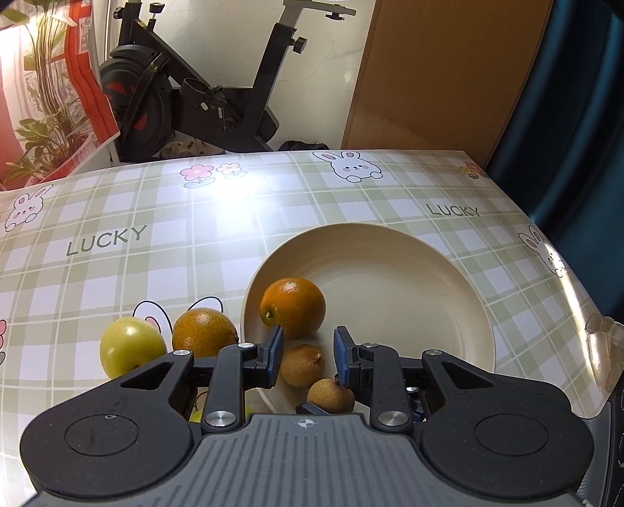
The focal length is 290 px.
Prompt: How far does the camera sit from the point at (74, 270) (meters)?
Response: 0.203 m

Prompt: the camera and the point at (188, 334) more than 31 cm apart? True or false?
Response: False

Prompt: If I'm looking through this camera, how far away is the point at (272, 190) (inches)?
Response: 12.3 in

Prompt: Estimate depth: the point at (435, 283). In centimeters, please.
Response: 24.2 cm

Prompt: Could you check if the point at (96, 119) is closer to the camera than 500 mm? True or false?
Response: False

